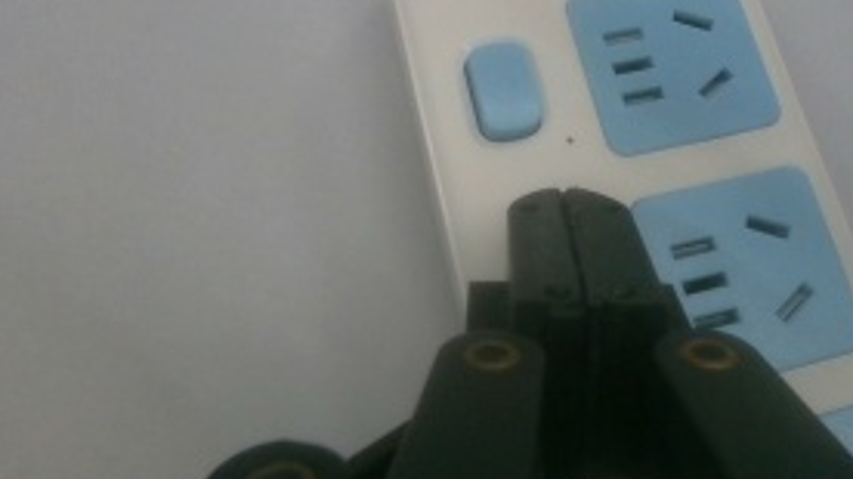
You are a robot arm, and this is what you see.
[request] the move from the power strip seen at (601, 81) to the small blue switch seen at (502, 66) in camera left/right, up/down, forward/back?
[reply] Left 0.018m / up 0.003m / back 0.001m.
[request] Would a finger opening of 0.03m be wide enough for the small blue switch?
A. Yes B. No
[reply] A.
